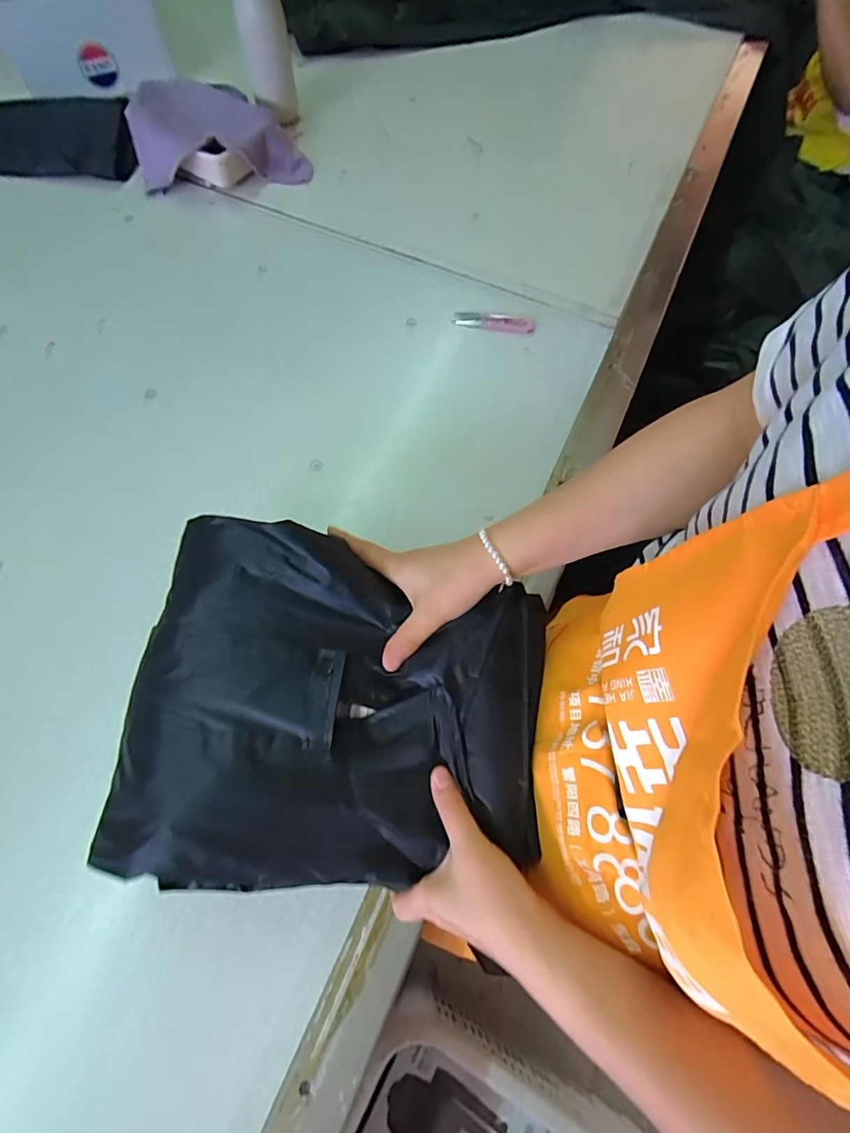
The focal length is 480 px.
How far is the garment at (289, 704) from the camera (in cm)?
34.9
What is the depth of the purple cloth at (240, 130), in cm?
72.8
